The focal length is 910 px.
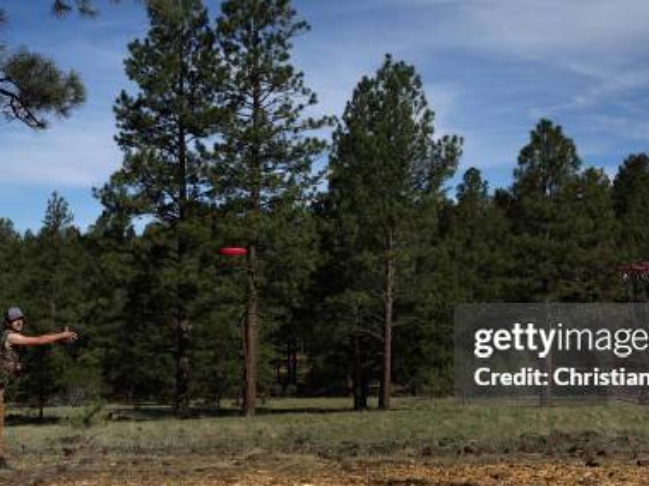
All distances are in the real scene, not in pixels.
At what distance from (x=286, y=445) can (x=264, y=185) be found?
1495 cm

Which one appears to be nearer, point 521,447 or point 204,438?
point 521,447

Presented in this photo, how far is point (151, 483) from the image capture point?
1044cm

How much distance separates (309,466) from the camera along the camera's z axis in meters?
12.2

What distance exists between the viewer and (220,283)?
29361mm

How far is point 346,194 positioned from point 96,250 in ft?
30.4

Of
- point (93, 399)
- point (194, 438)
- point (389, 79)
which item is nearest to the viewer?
point (194, 438)

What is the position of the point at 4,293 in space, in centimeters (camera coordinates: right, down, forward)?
(-1593, 251, 4616)

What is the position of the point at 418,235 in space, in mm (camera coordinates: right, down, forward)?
(3352, -275, 32362)

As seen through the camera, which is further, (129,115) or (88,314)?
(88,314)

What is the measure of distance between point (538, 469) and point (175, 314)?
20.7 m

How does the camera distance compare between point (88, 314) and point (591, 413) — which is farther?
point (88, 314)

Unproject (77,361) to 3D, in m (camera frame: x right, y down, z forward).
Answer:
(-9.32, 4.50, 34.97)

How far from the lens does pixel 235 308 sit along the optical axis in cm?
2983

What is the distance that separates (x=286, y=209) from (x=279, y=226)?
688mm

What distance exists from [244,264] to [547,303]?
12047 millimetres

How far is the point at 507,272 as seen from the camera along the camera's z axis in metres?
37.8

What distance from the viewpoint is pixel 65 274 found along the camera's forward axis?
40886mm

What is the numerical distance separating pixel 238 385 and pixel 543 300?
1458cm

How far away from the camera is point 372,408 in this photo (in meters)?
36.9

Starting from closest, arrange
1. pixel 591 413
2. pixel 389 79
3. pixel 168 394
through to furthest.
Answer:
pixel 591 413, pixel 389 79, pixel 168 394

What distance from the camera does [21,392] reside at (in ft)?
138

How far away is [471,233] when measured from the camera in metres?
47.8
